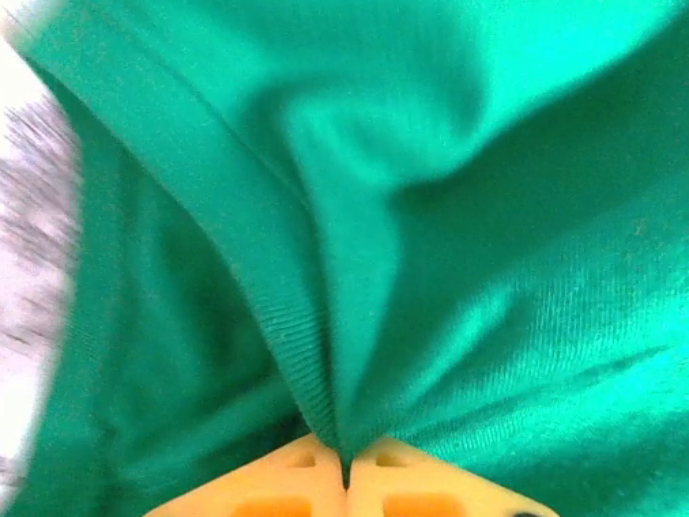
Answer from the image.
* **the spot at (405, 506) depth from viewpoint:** 7.1 centimeters
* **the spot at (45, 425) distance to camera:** 14.7 centimeters
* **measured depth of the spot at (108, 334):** 14.8 centimeters
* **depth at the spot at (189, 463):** 13.7 centimeters
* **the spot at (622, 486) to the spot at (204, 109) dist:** 13.8 centimeters
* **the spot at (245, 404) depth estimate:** 13.7 centimeters
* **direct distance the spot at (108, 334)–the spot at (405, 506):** 10.8 centimeters
